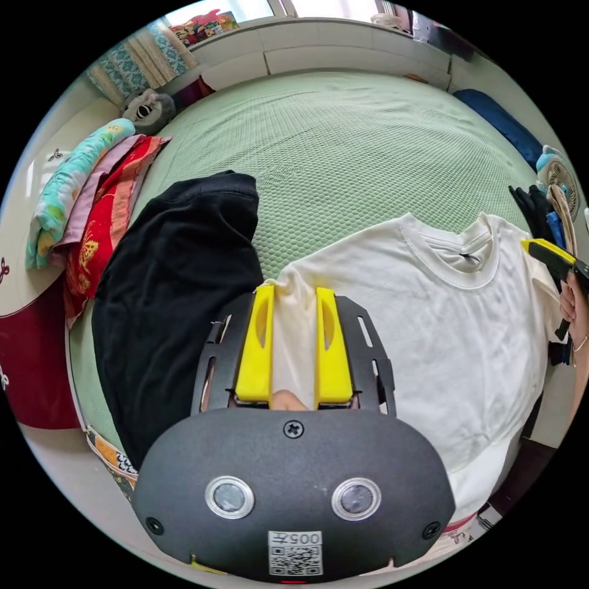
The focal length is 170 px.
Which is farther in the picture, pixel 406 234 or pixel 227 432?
pixel 406 234

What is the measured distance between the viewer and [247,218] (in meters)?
0.145

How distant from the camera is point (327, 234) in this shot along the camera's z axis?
0.185 meters

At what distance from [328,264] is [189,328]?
6.05 inches

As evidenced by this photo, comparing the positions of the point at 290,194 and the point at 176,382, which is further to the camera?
the point at 290,194

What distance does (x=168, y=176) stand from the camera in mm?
301

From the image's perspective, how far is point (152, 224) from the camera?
0.455 ft

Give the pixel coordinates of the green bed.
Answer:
(344, 140)

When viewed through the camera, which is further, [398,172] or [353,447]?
[398,172]

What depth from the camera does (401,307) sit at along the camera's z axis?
16.8 cm

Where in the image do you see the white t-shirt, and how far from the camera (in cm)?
[442, 319], 15.4 cm

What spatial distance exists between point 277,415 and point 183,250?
0.522 feet

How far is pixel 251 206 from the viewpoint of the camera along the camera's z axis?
14.7 centimetres

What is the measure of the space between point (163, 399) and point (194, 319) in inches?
4.22

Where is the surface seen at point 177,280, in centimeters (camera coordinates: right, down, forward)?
(-11.5, -1.8, 14.3)

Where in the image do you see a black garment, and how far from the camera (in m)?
[177, 276], 0.142 m

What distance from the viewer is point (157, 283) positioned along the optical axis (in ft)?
0.471

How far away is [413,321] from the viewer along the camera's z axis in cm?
16.3

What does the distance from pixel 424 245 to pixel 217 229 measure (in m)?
0.219

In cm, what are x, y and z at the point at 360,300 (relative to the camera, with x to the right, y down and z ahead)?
(6.8, 0.1, 17.6)
